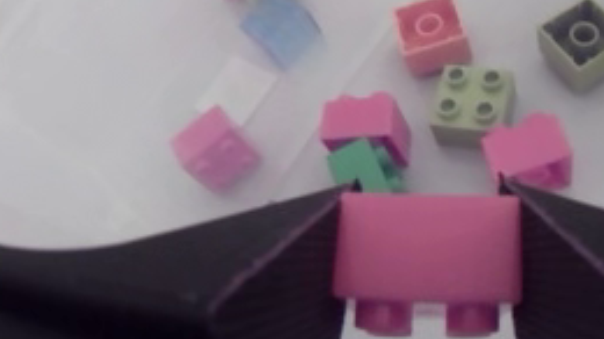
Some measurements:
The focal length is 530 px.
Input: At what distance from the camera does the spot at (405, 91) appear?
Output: About 25.3 cm.
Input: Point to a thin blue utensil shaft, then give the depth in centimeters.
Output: I don't see a thin blue utensil shaft.
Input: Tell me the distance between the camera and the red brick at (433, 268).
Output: About 9.1 cm.
